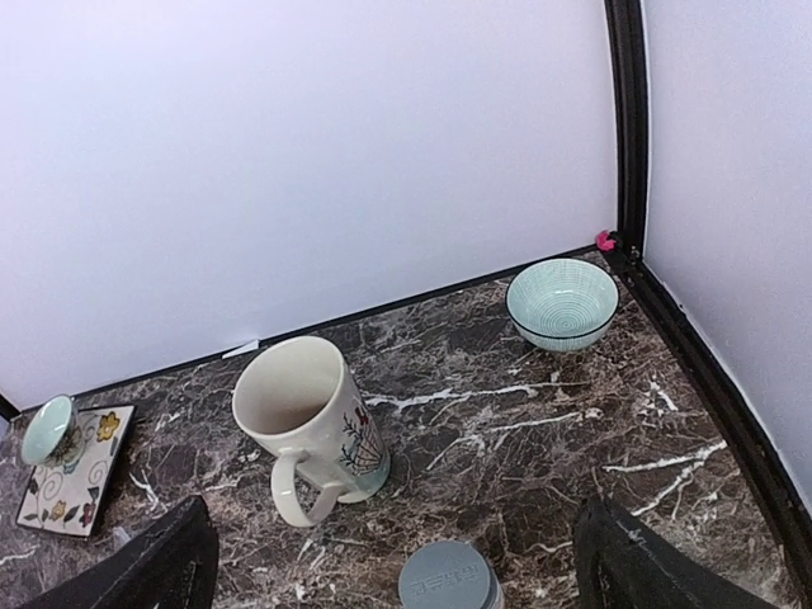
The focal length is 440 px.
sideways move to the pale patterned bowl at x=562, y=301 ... right: 17 cm
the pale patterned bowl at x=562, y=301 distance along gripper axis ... 33 cm
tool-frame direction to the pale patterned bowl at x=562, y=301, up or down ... down
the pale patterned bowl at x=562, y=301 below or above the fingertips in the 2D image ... above
